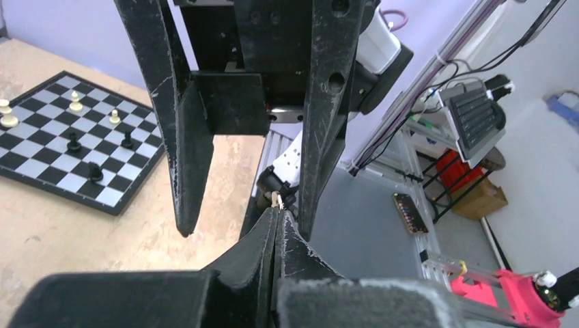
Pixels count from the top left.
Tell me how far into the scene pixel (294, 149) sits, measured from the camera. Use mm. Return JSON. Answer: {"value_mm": 587}
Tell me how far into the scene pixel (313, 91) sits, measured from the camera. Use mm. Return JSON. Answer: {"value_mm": 136}
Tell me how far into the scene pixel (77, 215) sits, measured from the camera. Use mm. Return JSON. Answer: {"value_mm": 539}
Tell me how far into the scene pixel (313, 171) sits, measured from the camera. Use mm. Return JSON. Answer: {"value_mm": 142}
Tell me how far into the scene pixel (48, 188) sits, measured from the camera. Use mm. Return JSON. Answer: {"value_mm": 531}
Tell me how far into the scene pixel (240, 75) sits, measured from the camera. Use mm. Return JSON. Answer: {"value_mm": 165}
